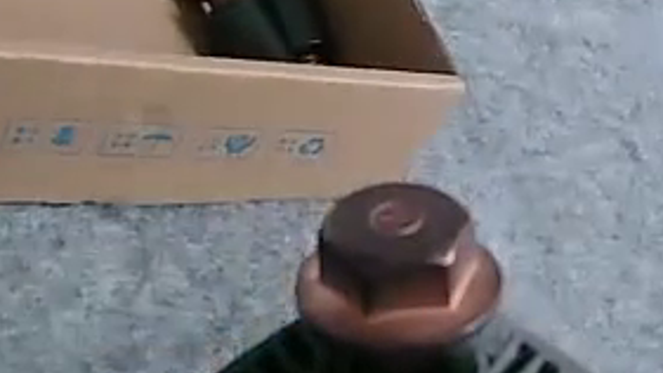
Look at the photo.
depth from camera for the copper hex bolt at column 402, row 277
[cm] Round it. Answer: 12 cm, roughly.
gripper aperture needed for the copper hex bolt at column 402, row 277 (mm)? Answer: I'd put it at 21 mm.
